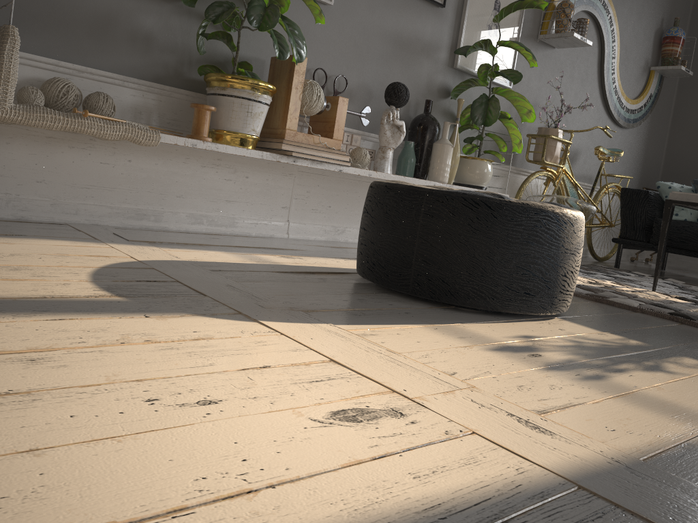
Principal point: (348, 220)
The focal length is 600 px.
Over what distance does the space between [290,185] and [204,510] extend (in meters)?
2.47

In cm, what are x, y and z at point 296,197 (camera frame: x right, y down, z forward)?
(-26, -12, 301)

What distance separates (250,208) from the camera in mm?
2853

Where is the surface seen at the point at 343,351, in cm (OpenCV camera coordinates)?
(-1, 25, 113)

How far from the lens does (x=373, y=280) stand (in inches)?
73.9

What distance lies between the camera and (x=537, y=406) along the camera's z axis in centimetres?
99

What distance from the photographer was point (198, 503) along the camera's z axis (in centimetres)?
56

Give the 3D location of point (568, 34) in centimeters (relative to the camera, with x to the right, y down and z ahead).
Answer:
(144, -122, 396)

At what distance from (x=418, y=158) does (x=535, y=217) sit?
65.8 inches

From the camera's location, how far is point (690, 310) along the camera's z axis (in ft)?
7.98

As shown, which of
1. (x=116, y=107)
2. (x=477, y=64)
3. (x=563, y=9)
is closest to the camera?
(x=116, y=107)

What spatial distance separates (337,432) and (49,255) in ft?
3.83

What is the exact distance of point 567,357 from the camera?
1364 mm

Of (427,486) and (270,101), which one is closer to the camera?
(427,486)

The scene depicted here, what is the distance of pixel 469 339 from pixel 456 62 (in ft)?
8.36

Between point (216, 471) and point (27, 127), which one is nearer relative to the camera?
point (216, 471)

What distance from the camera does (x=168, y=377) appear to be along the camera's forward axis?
866 millimetres

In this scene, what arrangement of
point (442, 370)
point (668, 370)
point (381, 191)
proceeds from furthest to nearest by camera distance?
point (381, 191) > point (668, 370) > point (442, 370)

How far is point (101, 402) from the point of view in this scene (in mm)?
749

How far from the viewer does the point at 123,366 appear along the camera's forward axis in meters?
0.89

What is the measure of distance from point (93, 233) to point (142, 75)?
703mm

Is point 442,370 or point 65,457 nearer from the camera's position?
point 65,457

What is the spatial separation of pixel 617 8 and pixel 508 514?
500cm
